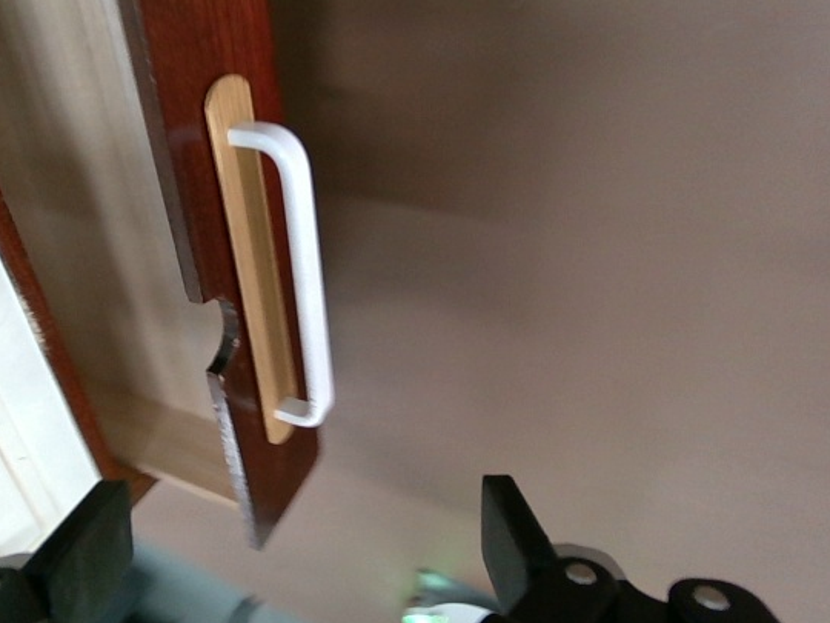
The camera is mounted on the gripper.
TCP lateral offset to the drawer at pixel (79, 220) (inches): 5.9 to the left
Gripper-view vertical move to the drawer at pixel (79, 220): up
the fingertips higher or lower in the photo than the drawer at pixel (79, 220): lower
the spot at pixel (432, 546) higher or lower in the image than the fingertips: lower
